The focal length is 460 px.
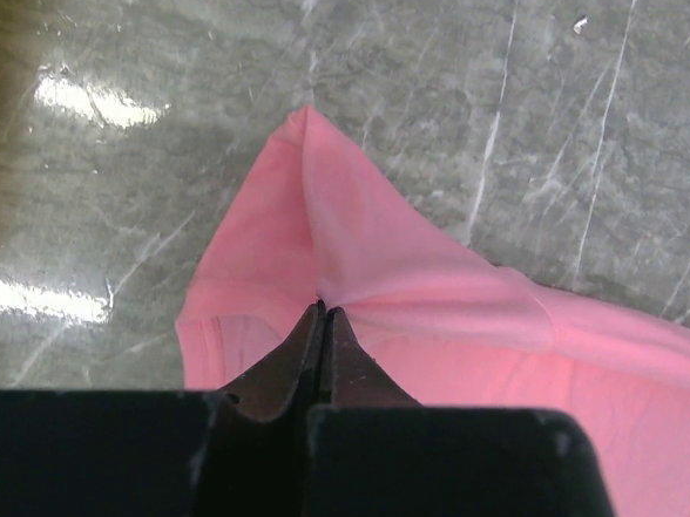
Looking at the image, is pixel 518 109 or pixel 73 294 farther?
pixel 518 109

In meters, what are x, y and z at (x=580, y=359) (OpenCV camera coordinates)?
(0.194, 0.083, 0.375)

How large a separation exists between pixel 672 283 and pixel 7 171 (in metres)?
0.50

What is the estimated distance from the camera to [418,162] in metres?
0.29

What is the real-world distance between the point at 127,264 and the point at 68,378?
0.232 ft

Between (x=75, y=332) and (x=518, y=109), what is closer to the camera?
(x=75, y=332)

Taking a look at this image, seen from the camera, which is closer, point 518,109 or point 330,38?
point 330,38

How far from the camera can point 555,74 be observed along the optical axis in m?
0.32

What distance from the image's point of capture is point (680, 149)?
0.38m

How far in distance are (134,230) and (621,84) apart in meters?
0.35

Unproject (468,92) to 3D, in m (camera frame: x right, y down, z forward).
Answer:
(0.080, -0.107, 0.294)

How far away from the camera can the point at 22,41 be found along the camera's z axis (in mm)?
208

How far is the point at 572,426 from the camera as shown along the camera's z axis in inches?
1.31

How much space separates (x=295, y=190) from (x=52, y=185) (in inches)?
4.81

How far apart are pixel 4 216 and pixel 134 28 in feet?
0.36

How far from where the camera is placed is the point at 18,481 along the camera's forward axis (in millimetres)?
30

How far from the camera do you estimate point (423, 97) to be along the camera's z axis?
0.28 m

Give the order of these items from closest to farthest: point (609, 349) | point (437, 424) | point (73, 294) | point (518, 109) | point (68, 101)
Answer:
point (437, 424), point (68, 101), point (73, 294), point (518, 109), point (609, 349)

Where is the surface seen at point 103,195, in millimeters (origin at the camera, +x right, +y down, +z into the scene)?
(-123, -32, 234)

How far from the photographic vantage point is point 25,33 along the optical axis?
20.8 centimetres

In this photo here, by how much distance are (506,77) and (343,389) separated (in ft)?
0.93

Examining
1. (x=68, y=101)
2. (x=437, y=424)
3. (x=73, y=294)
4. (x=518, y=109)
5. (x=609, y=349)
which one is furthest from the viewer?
(x=609, y=349)

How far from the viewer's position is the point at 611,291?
15.18 inches
